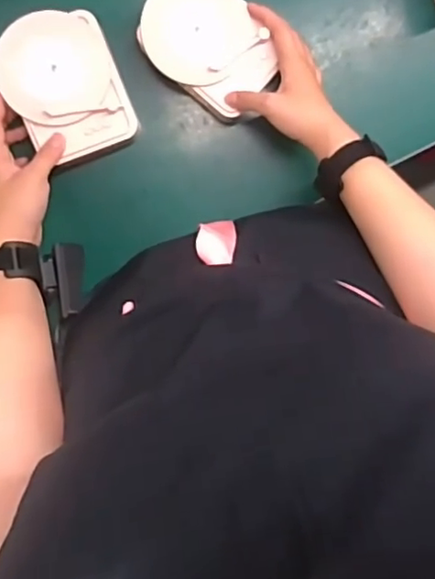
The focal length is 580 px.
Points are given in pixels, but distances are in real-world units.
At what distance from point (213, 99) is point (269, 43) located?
0.248 ft

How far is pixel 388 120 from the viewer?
612 millimetres

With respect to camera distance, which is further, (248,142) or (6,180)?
(248,142)

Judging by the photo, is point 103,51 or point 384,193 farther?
point 103,51

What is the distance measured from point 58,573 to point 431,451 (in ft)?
0.497

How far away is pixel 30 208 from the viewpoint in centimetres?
52.9

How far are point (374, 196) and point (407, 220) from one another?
0.035m

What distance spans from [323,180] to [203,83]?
14.9cm

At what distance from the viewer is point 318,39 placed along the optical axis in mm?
580

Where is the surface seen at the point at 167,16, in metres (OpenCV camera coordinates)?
(-0.048, -0.258, 0.531)

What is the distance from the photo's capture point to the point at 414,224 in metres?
0.450

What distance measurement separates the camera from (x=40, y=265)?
53.5cm

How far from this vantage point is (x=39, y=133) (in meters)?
0.547

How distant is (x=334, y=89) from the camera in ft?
1.976

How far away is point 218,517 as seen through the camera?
226mm

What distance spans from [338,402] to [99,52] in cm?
42.9

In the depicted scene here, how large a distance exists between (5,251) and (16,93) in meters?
0.149

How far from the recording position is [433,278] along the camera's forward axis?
42.4cm

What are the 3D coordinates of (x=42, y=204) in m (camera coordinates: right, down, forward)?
(-0.156, -0.077, 0.535)

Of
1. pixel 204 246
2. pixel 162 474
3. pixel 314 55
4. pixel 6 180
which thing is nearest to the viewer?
pixel 162 474

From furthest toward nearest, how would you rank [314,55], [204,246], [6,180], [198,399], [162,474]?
[314,55] → [6,180] → [204,246] → [198,399] → [162,474]

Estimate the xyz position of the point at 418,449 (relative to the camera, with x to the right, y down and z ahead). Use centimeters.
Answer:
(7.8, 6.2, 22.9)

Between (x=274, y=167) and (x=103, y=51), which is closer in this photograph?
(x=103, y=51)
